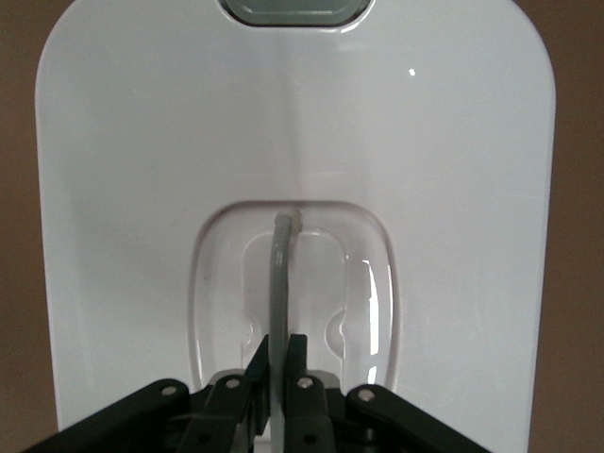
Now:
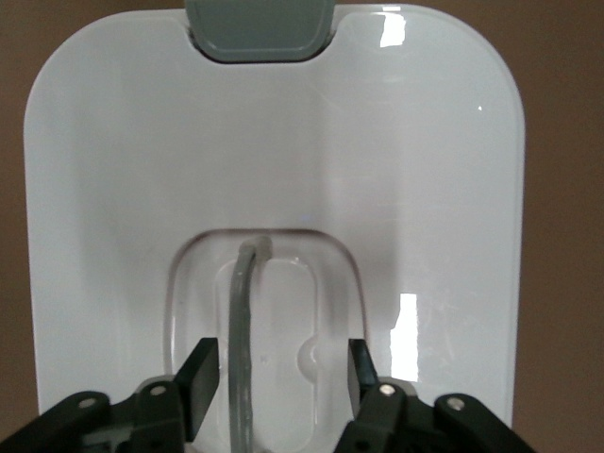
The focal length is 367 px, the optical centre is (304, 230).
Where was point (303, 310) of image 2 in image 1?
[332, 284]
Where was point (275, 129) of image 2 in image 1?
[305, 97]
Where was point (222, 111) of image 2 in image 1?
[250, 78]
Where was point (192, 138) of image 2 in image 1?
[219, 105]
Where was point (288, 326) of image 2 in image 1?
[317, 300]
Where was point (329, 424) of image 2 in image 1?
hidden
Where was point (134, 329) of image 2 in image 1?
[157, 306]
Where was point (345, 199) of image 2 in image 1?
[377, 170]
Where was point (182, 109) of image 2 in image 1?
[208, 74]
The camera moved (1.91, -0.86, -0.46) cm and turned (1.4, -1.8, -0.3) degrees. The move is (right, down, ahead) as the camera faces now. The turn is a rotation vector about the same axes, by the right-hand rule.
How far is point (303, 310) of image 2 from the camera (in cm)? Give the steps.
In image 1: (332, 284)
Lens distortion: small
Without the rotation = (332, 284) rotated by (-1.4, 1.8, 0.3) degrees = (343, 294)
Parallax in x = 343 − 303 = 40 px
Pixels from centre = 343 − 304 = 39 px
Depth = (focal length × move right − pixels from centre × move ahead) / parallax = (367 × 1.91 − 39 × (-0.46)) / 40 = (700.97 − (-17.94)) / 40 = 718.91 / 40 = 18.0 cm
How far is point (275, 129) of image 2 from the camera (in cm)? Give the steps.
In image 1: (305, 97)
Lens distortion: small
Without the rotation = (305, 97) rotated by (-1.4, 1.8, 0.3) degrees = (317, 107)
Parallax in x = 317 − 275 = 42 px
Pixels from centre = 317 − 304 = 13 px
Depth = (focal length × move right − pixels from centre × move ahead) / parallax = (367 × 1.91 − 13 × (-0.46)) / 42 = (700.97 − (-5.98)) / 42 = 706.95 / 42 = 16.8 cm
